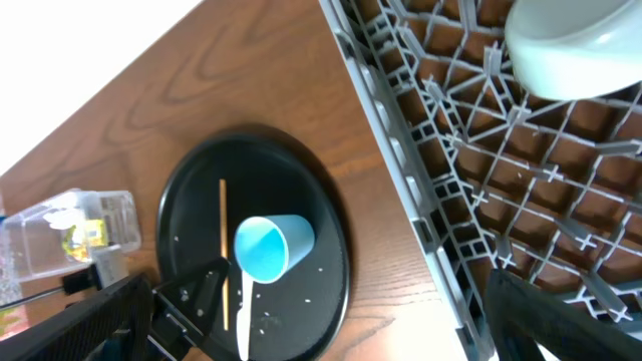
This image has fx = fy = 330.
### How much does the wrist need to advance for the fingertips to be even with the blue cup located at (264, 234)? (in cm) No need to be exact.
Looks like 27 centimetres.

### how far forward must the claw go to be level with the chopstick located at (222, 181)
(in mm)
Roughly 388 millimetres ahead of the tips.

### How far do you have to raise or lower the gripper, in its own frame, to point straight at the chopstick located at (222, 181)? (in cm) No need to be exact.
In the tool frame, the vertical correction needed to align with the chopstick located at (222, 181) is 14 centimetres down.

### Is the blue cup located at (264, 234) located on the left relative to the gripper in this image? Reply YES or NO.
YES

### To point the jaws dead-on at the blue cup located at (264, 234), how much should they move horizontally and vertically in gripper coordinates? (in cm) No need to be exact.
In the end effector's frame, pointing the fingers straight at the blue cup located at (264, 234) calls for a shift of 7 centimetres left and 16 centimetres down.

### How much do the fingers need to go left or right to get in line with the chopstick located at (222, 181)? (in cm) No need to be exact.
15 centimetres left to line up with the chopstick located at (222, 181).

